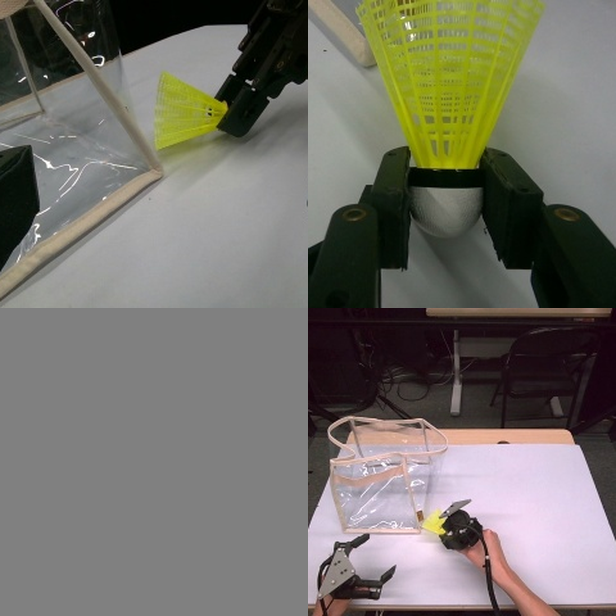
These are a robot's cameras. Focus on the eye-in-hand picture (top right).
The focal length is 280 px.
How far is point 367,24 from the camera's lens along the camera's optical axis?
0.275ft

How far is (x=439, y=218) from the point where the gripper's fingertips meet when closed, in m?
0.028

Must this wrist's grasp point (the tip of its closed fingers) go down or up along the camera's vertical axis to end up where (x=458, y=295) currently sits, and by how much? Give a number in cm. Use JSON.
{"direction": "down", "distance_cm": 4.8}

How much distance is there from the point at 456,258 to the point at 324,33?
0.133 meters

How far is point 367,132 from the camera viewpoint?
126 millimetres

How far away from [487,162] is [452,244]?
41 millimetres

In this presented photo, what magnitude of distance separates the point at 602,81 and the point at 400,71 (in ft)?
0.352

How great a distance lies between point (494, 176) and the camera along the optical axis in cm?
8.6

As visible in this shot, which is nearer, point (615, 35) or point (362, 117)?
point (362, 117)

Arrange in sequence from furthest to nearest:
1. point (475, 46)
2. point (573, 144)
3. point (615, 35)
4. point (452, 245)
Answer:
point (615, 35) → point (573, 144) → point (452, 245) → point (475, 46)

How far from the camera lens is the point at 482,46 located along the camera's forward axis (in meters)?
0.081

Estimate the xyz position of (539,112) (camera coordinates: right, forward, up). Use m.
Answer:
(0.036, 0.138, 0.020)

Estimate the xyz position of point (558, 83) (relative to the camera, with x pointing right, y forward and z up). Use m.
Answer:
(0.047, 0.144, 0.034)

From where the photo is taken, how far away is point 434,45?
3.14 inches

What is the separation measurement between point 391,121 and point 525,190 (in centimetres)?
7.6

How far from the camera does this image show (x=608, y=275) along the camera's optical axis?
0.182 ft

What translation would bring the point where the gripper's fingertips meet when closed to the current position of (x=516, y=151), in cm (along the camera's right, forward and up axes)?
(3.1, 1.7, 0.7)

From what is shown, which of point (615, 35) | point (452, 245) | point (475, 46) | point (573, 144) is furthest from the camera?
point (615, 35)

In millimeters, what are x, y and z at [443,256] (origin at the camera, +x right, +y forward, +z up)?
(-8, 111, -41)

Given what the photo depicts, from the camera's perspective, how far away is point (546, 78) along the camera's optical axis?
0.145 metres

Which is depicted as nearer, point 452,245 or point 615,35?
point 452,245

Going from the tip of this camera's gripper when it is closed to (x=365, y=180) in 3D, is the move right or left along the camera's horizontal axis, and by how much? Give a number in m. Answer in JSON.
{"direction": "left", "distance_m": 0.035}

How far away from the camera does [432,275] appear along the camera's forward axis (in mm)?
108

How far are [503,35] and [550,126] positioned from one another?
0.064m

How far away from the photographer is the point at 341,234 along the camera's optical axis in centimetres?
5.8

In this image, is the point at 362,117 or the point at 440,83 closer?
the point at 440,83
